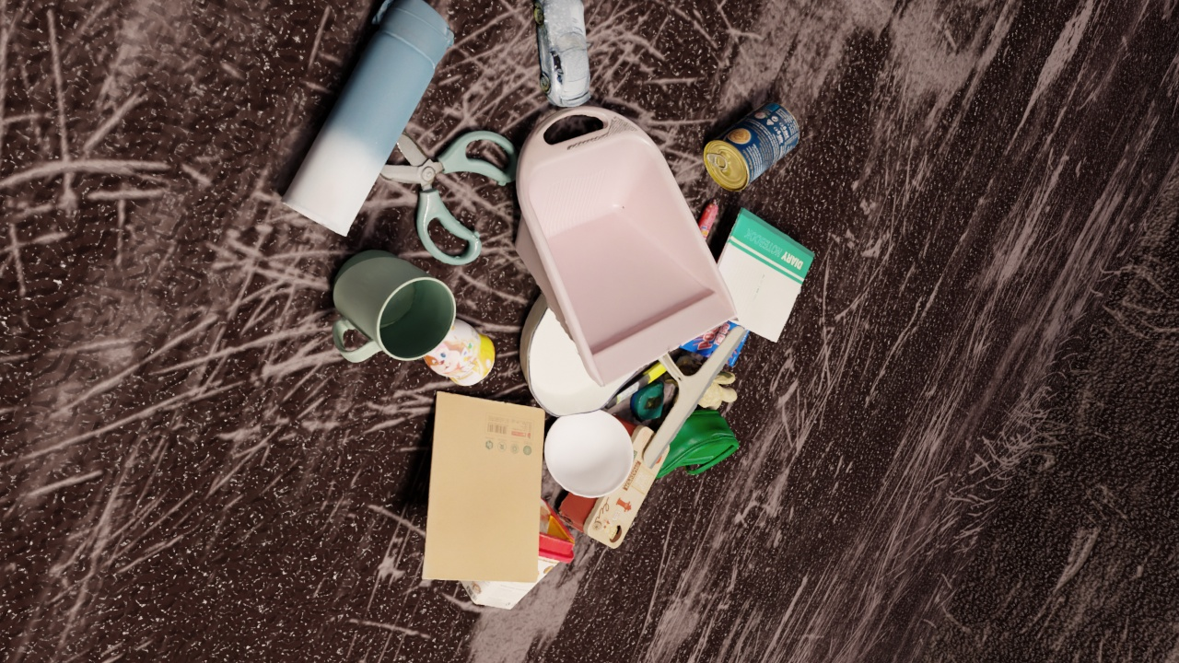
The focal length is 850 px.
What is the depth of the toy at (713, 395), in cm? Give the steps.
Endpoints: (665, 375), (730, 404)
Real span ≈ 10.7 cm
Span in the image = √((730 - 665)² + (404 - 375)²) = 71 px
Distance = focal length · real span / span in the image = 850 · 10.7 / 71 = 128.1 cm
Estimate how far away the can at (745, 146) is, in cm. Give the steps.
Endpoints: (711, 177), (792, 115)
Real span ≈ 13.5 cm
Span in the image = √((792 - 711)² + (177 - 115)²) = 102 px
Distance = focal length · real span / span in the image = 850 · 13.5 / 102 = 112.5 cm
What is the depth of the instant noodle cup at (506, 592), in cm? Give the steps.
Endpoints: (560, 518), (476, 604)
Real span ≈ 15.4 cm
Span in the image = √((560 - 476)² + (604 - 518)²) = 120 px
Distance = focal length · real span / span in the image = 850 · 15.4 / 120 = 109.1 cm
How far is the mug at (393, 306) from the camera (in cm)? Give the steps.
Endpoints: (333, 304), (455, 304)
Real span ≈ 11.8 cm
Span in the image = 455 - 333 = 122 px
Distance = focal length · real span / span in the image = 850 · 11.8 / 122 = 82.2 cm
